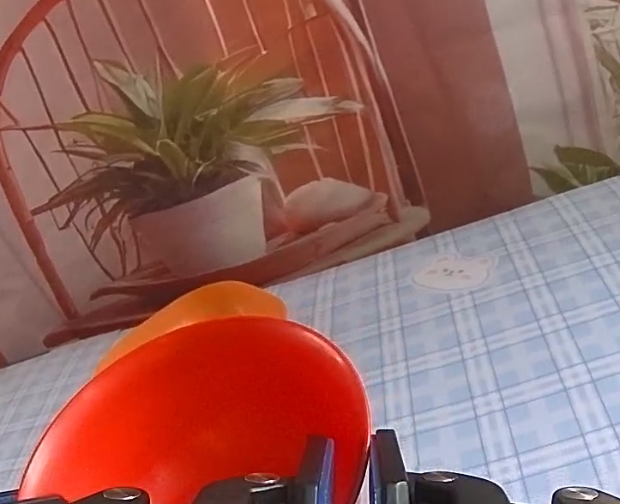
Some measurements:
**Question:** Estimate the camera's range to pixel column 361, row 359. Measure in centimeters. A rough figure will do. Leave out the unit.
**Answer:** 43

**Question:** Say which is more distant from the camera: pixel column 152, row 13 or pixel column 171, row 428.
**Answer:** pixel column 152, row 13

**Question:** What's the distance from my viewpoint to pixel column 295, row 173, in centimeters? A rough figure will do. Leave out the unit.
**Answer:** 64

**Question:** Which is the far one, pixel column 394, row 397 or pixel column 119, row 136?
**Answer:** pixel column 119, row 136

**Question:** What's the camera depth reading for pixel column 309, row 158, in centimeters? A rough figure will do. Leave out the unit.
**Answer:** 64

